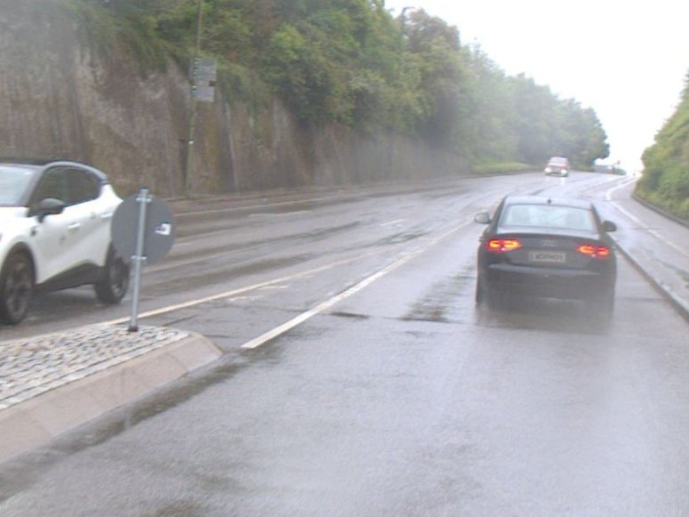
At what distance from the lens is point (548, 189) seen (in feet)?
58.1

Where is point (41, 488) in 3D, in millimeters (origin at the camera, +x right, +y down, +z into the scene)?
(-1533, 1105, 7236)

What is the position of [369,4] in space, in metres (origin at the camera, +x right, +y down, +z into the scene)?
(1.01, -9.83, 58.14)

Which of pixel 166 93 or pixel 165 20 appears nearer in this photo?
pixel 166 93

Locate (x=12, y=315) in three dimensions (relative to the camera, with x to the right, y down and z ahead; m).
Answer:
(-3.23, 0.53, 13.81)

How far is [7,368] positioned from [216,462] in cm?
236

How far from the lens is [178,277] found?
19219 millimetres

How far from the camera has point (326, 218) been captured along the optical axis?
35757mm

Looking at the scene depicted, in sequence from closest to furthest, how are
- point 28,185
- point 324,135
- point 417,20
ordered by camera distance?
point 28,185
point 324,135
point 417,20

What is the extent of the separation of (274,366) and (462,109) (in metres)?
68.9

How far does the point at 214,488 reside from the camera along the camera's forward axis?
7.18 m

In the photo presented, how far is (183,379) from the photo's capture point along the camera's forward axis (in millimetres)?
10771

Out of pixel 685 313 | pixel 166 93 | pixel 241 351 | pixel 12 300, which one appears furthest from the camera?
pixel 166 93

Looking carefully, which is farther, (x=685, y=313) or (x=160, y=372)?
(x=685, y=313)

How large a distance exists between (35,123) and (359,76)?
110 ft

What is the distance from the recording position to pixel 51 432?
822 centimetres

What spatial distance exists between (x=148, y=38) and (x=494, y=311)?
2289 centimetres

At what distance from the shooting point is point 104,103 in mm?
34812

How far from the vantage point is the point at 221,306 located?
16.0 meters

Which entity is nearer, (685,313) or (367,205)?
(685,313)

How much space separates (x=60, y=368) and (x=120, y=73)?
27370mm

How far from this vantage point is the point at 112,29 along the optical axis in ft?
117

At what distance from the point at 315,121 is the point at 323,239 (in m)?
27.7
